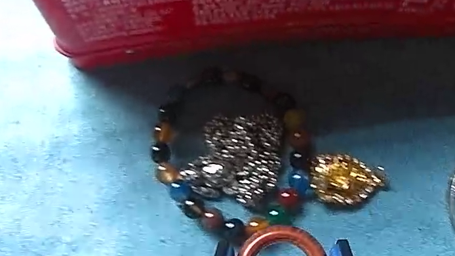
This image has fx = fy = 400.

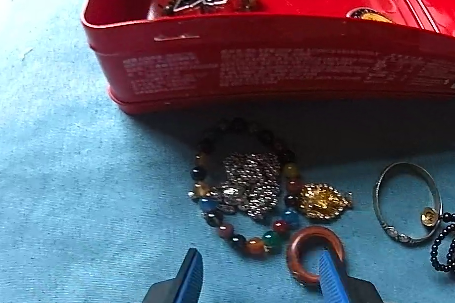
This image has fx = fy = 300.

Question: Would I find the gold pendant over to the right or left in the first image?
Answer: Right.

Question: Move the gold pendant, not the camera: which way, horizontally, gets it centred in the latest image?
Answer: Left.

